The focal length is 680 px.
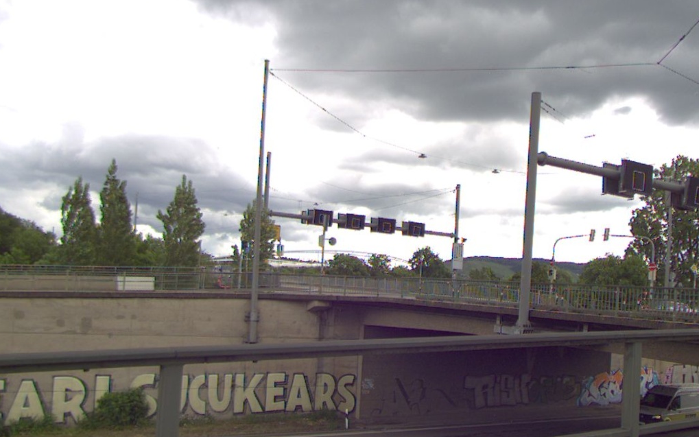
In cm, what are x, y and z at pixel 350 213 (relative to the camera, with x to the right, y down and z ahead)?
(17, -37, 5804)

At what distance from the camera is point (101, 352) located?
104 feet

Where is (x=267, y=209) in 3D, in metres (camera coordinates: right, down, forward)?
(-6.54, -0.64, 54.70)

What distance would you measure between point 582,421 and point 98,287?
1081 inches

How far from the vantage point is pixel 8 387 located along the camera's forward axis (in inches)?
1173

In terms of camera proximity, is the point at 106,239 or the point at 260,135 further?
the point at 106,239

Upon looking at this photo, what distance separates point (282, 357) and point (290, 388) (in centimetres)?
170

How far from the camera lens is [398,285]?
32.6m

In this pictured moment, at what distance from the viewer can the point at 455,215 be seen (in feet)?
211

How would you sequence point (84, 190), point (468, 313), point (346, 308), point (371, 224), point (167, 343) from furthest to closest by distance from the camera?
1. point (371, 224)
2. point (84, 190)
3. point (346, 308)
4. point (167, 343)
5. point (468, 313)

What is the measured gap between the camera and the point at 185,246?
44515 mm

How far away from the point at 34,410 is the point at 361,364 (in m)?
16.7

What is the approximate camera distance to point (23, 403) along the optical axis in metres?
30.0

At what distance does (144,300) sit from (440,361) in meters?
17.9

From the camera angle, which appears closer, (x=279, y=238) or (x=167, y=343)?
(x=167, y=343)

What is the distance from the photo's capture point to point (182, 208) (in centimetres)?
4506

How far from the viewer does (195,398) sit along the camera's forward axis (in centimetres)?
3355

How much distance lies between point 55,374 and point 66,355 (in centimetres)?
93

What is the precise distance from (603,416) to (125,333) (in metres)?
28.3

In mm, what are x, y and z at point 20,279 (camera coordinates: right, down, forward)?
(-17377, 3136, 36172)

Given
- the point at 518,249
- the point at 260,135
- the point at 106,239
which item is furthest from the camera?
the point at 106,239

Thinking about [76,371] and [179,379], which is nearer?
[76,371]

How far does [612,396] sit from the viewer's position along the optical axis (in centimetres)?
4905
